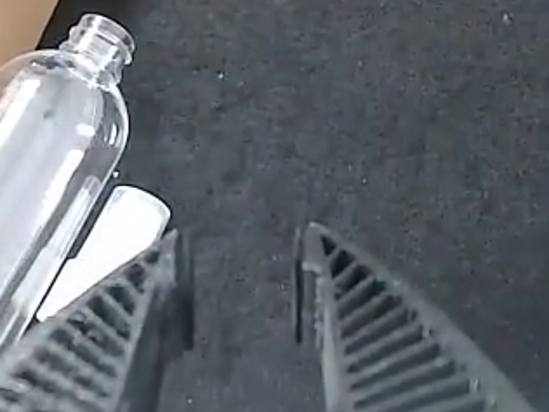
Operator: Estimate the camera's range to point (506, 72).
Robot: 8.8 in
Operator: Check whether the distance from the camera to the desk at (541, 0) is below 20 in.
Robot: Yes
Operator: Tell me the distance from the viewpoint to point (513, 360).
Robot: 7.7 in
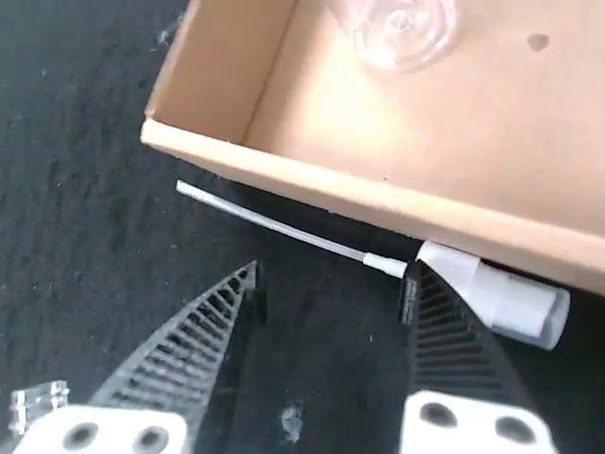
Operator: Estimate the camera's range to the cardboard box at (312, 179).
Robot: 4.7 in
Operator: Check whether the distance from the camera to point (544, 19) is below 10 in.
Robot: Yes
Operator: Tell me the distance from the viewpoint to point (541, 253).
Robot: 3.7 in
